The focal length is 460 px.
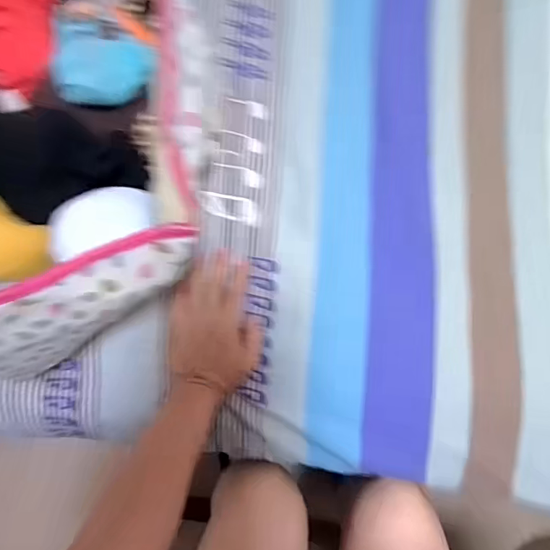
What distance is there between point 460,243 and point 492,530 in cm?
82.7

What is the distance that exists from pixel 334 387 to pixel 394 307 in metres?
0.107

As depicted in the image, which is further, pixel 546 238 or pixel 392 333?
pixel 546 238

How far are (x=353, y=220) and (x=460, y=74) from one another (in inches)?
9.35

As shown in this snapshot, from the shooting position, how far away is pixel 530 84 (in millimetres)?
590

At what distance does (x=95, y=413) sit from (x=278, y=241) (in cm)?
26.0

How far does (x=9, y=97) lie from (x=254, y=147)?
0.778ft

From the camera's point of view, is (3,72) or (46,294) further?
(3,72)

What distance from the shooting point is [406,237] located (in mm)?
499

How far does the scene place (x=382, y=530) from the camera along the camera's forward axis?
0.499 m

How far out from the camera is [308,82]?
1.763ft

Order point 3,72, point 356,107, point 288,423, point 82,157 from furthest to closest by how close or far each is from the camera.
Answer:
point 356,107 → point 288,423 → point 3,72 → point 82,157

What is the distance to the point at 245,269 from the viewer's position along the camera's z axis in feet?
1.636

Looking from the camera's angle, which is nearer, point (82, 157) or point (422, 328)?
point (82, 157)

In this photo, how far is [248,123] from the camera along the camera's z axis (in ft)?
1.690

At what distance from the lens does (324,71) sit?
1.774 feet

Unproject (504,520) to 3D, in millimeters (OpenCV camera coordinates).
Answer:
(508, 541, 1005)

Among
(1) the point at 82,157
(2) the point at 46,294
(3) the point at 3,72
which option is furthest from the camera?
(3) the point at 3,72

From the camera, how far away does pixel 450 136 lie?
53.9cm

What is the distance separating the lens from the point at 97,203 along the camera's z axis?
1.209 ft

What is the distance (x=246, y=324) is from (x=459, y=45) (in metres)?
0.429

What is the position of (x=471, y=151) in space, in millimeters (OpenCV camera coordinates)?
(228, -143, 532)

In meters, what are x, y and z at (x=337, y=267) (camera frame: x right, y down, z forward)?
(0.068, -0.008, 0.492)
